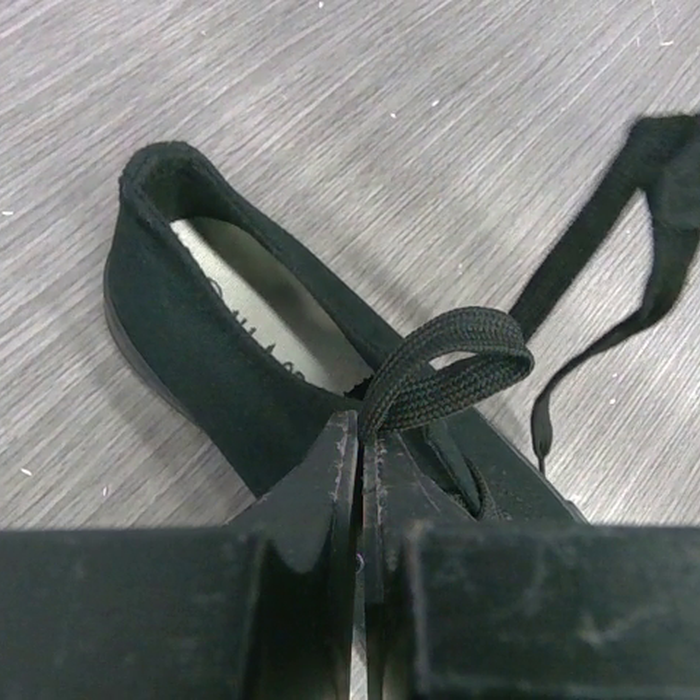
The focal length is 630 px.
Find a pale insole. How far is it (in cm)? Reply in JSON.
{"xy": [271, 305], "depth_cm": 18.5}
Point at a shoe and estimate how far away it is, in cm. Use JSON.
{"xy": [247, 334], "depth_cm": 17.0}
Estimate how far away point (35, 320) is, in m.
0.210
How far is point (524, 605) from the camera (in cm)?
3.2
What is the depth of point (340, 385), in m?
0.184
